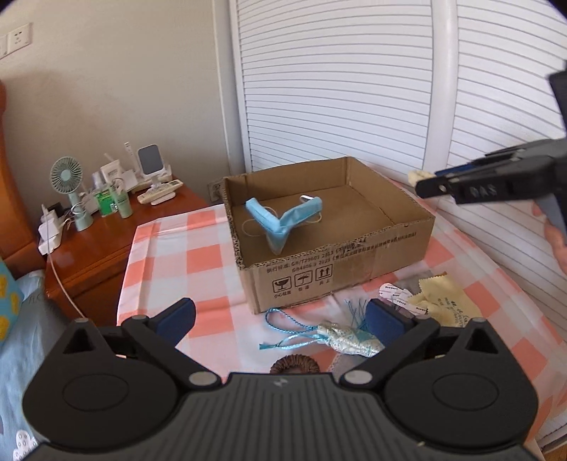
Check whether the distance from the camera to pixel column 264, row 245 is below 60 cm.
Yes

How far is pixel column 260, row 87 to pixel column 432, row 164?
About 641 mm

